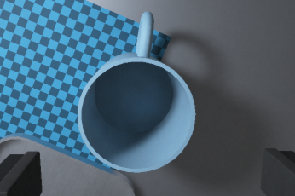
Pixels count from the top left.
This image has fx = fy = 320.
| distance from fingertips to the mug | 187 mm |
